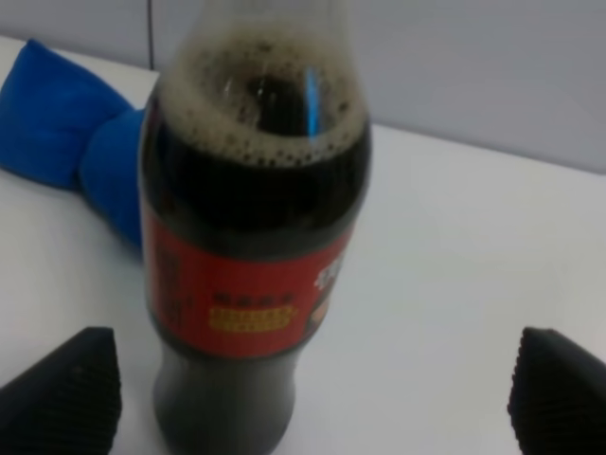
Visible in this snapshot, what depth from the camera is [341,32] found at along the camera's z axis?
1.297 ft

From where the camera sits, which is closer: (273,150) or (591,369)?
(591,369)

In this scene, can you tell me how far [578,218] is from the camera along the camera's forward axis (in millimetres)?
418

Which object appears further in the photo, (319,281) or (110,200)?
(110,200)

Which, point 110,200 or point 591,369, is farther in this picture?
point 110,200

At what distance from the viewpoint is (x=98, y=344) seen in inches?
4.33

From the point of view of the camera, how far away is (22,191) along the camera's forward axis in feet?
1.209

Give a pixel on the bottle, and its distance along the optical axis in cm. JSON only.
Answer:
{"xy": [251, 265], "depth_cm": 14.0}

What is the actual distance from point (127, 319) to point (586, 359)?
10.12 inches

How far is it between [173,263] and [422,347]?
210 mm

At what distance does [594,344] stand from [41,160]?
1.144 feet

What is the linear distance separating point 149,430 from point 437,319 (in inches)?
6.77

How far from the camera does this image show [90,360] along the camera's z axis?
0.105 metres

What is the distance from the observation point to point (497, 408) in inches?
11.94

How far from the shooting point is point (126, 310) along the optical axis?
0.317m

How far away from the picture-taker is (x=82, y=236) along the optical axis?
0.350 m

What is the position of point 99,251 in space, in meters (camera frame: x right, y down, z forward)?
(-0.120, 0.012, 0.343)

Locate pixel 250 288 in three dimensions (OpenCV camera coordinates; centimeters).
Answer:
(-1.3, 1.5, 14.7)
